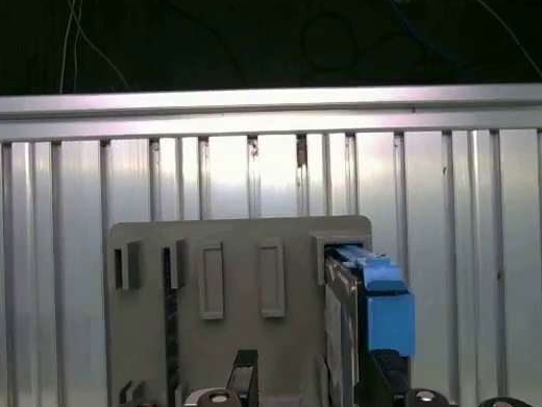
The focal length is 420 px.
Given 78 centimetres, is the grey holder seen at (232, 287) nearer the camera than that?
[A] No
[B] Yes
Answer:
B
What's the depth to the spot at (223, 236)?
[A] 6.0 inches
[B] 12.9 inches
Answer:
B
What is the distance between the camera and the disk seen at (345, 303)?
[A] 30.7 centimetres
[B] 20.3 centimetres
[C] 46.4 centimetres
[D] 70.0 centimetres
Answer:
B
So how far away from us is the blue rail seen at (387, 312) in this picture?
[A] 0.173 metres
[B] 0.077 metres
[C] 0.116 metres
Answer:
A
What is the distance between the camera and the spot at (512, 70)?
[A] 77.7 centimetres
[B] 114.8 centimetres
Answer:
B
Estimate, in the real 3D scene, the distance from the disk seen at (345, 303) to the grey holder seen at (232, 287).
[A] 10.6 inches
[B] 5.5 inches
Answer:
B
